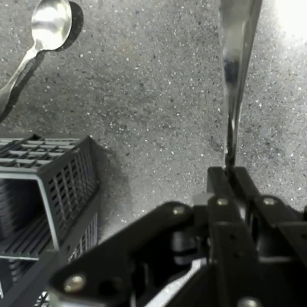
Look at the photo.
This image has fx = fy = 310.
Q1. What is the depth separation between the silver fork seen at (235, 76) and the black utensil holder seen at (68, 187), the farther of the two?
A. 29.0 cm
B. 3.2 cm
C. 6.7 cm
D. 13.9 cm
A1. D. 13.9 cm

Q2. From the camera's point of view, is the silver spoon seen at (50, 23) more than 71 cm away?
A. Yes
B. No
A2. B. No

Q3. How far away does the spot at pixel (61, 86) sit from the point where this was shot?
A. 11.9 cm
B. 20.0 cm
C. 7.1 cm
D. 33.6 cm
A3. D. 33.6 cm

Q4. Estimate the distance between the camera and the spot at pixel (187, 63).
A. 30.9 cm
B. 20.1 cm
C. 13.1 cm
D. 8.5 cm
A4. A. 30.9 cm

